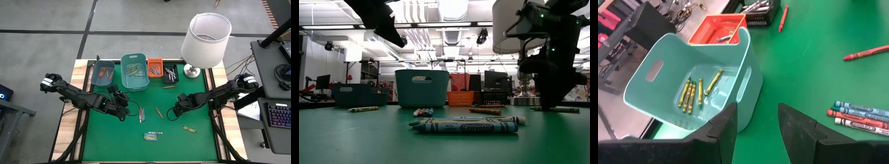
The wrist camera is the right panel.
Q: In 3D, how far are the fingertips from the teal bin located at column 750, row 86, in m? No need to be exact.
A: My estimate: 0.14 meters.
